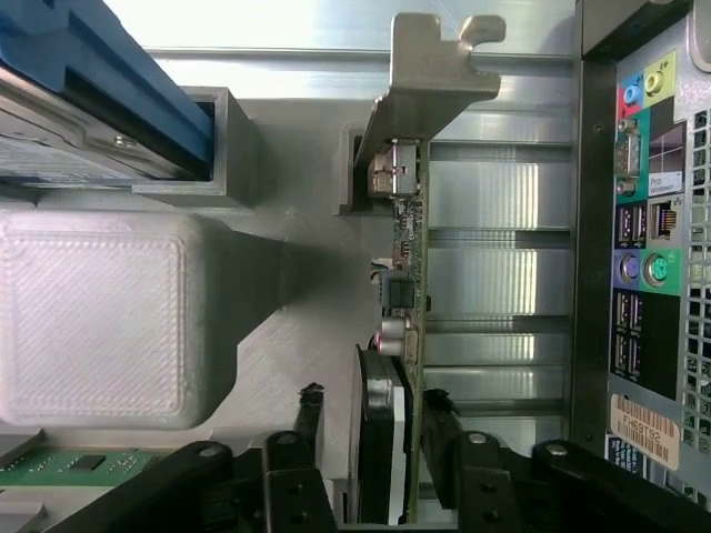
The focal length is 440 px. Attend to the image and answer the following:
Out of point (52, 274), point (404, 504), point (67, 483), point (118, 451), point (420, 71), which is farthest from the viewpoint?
point (118, 451)

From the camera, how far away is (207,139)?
5.90 inches

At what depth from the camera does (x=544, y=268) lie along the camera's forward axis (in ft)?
0.665

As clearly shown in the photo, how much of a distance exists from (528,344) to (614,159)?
0.089 metres

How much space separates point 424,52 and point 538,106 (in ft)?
0.497

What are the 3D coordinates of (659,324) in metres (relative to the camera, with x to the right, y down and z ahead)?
(0.113, 0.020, 0.160)

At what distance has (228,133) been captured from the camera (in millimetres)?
154

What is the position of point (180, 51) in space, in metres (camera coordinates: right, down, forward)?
(-0.078, -0.099, 0.195)

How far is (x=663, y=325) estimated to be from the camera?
15.7cm

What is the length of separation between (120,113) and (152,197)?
0.069 m

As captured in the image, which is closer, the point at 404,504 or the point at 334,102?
the point at 404,504

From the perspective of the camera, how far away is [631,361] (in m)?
0.175

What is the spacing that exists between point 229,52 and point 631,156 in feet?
0.578

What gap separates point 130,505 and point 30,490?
128 mm

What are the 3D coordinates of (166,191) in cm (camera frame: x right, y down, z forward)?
(-6.6, -2.8, 15.2)

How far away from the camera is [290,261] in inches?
7.64

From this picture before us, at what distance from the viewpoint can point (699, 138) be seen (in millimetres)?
142

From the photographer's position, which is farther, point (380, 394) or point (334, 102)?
point (334, 102)

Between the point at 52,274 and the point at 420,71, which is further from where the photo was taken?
the point at 420,71

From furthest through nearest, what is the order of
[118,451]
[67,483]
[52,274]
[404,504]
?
[118,451] → [67,483] → [404,504] → [52,274]

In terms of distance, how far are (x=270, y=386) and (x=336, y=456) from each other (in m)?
0.044

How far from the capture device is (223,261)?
2.46 inches

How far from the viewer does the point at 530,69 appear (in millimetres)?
199
